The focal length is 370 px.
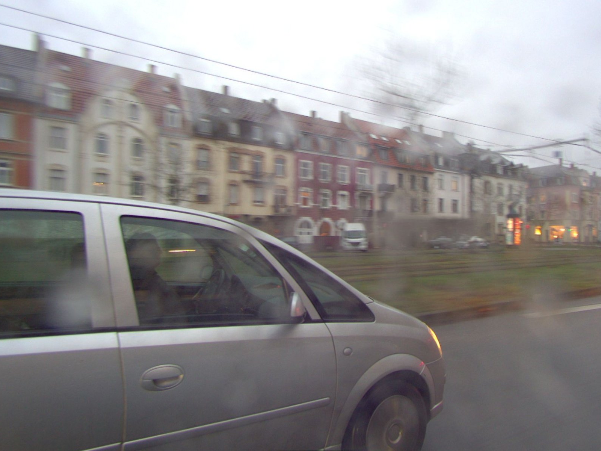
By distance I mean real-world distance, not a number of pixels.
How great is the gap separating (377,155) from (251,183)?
19662mm

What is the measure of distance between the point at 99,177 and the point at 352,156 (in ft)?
93.2

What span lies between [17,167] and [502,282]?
35023 mm

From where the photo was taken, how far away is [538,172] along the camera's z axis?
19.5 m

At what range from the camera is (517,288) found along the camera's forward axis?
320 inches

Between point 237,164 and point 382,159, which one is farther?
point 382,159

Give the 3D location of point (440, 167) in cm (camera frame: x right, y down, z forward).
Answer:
(2152, -862, 5579)

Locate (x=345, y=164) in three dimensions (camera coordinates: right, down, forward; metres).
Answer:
(5.69, -7.50, 46.74)

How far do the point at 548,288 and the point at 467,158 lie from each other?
68.1 ft

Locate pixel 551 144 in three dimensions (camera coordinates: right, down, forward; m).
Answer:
(13.36, -4.15, 19.08)

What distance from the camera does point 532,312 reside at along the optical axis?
6842 millimetres

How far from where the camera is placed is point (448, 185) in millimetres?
57277

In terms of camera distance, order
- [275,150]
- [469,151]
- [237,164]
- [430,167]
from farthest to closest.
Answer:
[430,167] → [275,150] → [237,164] → [469,151]

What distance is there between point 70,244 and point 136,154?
36.4 meters

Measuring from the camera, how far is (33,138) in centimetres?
3071

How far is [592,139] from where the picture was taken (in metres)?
15.6

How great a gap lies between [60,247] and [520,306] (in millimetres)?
7927

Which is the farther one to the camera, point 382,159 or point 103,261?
point 382,159

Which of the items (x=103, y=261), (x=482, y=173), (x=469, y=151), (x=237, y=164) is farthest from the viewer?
(x=482, y=173)

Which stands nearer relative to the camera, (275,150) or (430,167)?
(275,150)

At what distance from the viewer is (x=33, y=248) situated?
1.52 m

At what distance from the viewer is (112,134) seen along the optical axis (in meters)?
33.5

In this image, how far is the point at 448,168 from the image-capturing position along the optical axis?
5699cm
